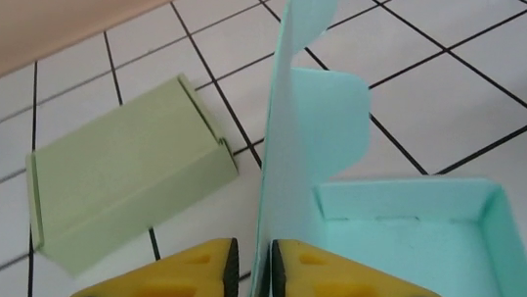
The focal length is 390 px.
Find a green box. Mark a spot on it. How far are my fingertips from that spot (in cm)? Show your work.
Where the fingertips would meet: pixel (255, 257), depth ~ 9.4 cm
Green box: pixel (109, 181), depth ~ 28.9 cm
Ahead = object depth - fingertip depth = 28.9 - 9.4 = 19.5 cm
Right of the fingertips ~ -10.7 cm
Down from the fingertips ~ 1.5 cm
Total distance = sqrt(ahead**2 + right**2 + down**2) = sqrt(19.5**2 + (-10.7)**2 + 1.5**2) = 22.3 cm
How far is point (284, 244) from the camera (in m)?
0.085
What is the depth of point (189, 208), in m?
0.305
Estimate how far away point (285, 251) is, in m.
0.082
